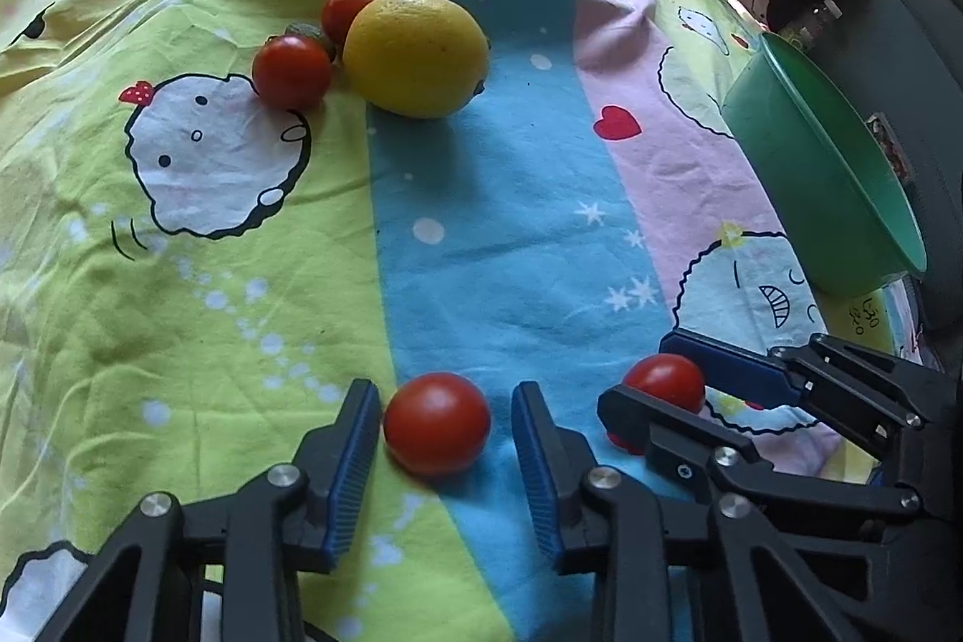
Turn the image upside down: which of the yellow-green fruit @ (413, 49) or the red tomato @ (437, 420) would now appear higher? the red tomato
With columns numbered from the right edge, is the column shift that would bring the cartoon-print cloth @ (142, 275) to the centre negative or positive? negative
